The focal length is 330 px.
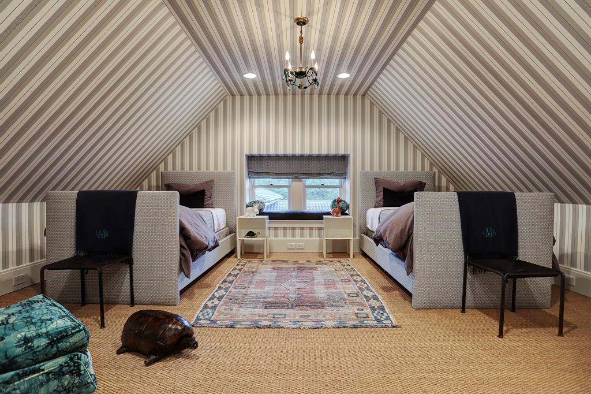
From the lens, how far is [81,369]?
1.24 metres

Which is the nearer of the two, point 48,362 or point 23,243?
point 48,362

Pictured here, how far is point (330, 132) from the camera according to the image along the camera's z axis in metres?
4.80

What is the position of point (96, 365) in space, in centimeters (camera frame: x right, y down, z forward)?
(-97, 82, 163)

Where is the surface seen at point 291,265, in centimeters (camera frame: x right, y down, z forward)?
(-5, 80, 389)

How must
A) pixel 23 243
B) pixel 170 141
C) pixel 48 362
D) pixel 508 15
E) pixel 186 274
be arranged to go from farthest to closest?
pixel 170 141 → pixel 23 243 → pixel 186 274 → pixel 508 15 → pixel 48 362

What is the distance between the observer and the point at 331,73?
153 inches

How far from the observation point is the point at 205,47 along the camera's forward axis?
10.4 ft

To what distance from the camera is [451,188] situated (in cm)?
480

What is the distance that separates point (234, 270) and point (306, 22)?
2517mm

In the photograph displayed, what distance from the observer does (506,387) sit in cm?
145

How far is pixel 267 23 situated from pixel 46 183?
2.46 meters

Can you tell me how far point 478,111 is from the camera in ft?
10.0

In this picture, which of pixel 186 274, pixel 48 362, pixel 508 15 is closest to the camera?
pixel 48 362

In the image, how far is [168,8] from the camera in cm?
254

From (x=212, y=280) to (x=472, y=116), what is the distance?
2941mm

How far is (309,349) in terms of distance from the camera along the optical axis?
1799 mm

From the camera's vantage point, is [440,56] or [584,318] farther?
[440,56]

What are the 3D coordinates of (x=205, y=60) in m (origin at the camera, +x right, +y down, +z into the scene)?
(-0.95, -1.43, 3.52)

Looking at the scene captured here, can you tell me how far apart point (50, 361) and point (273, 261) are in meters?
2.97

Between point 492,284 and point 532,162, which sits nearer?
point 492,284

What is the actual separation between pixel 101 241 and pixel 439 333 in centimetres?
236

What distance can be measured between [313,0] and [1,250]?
329 centimetres
